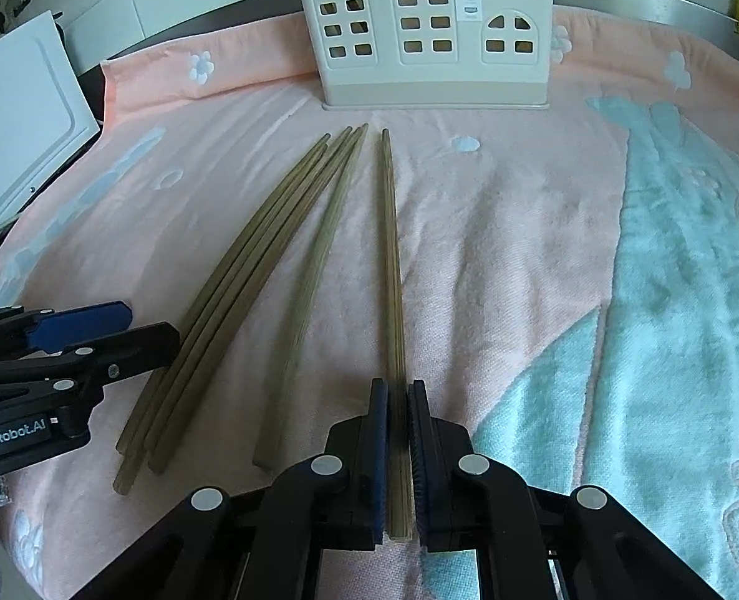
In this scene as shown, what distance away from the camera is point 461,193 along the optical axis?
7.71 inches

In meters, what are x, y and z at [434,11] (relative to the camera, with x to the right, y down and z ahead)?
(0.043, -0.206, 0.214)

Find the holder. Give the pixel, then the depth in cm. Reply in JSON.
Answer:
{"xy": [425, 27], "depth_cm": 22.6}

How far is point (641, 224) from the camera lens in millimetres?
161

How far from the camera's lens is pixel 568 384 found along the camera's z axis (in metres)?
0.12

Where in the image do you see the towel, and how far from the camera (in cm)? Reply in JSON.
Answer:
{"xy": [518, 245], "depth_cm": 16.5}

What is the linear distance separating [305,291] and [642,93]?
38.0cm

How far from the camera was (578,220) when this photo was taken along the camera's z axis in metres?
0.17

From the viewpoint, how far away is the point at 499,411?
119mm

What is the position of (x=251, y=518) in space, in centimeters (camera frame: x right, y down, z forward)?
(-2.4, 4.4, 6.6)

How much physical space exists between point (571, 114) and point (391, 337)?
0.24m

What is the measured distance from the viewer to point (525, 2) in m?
0.19

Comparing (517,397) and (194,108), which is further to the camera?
(194,108)

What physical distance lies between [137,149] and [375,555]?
449mm

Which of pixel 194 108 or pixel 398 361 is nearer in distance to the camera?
pixel 398 361

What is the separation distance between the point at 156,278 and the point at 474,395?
0.18m

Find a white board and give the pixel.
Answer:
[13, 146]

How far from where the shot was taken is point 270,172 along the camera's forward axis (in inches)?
9.65

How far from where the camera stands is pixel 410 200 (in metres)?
0.20

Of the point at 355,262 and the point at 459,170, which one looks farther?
the point at 459,170
